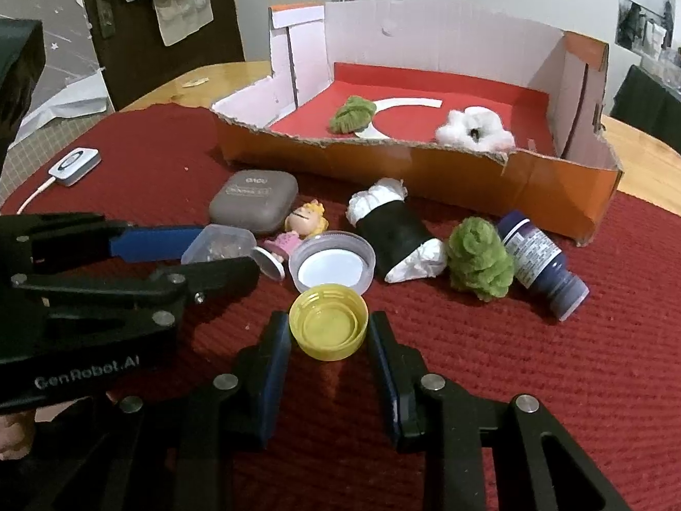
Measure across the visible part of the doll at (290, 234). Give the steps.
Real size ≈ 3.8 cm
Opposite edges: (268, 251), (324, 209)
Size in pixels = √((324 − 268)² + (251 − 209)²) = 70 px
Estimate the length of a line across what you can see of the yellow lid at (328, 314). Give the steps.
Real size ≈ 3.1 cm
Opposite edges: (328, 283), (328, 360)
Size in pixels = 360 − 283 = 77 px
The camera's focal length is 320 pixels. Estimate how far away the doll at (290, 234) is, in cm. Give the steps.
Distance from the camera = focal length × real size ÷ size in pixels = 320 × 3.8 ÷ 70 = 17.4 cm
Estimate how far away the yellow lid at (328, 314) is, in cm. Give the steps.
Distance from the camera = focal length × real size ÷ size in pixels = 320 × 3.1 ÷ 77 = 12.9 cm
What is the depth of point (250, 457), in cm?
9.7
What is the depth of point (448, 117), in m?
0.242
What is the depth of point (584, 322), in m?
0.117
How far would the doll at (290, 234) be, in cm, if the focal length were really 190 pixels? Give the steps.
Distance from the camera = focal length × real size ÷ size in pixels = 190 × 3.8 ÷ 70 = 10.3 cm
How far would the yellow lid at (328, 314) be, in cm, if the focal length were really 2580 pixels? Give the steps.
Distance from the camera = focal length × real size ÷ size in pixels = 2580 × 3.1 ÷ 77 = 103.9 cm
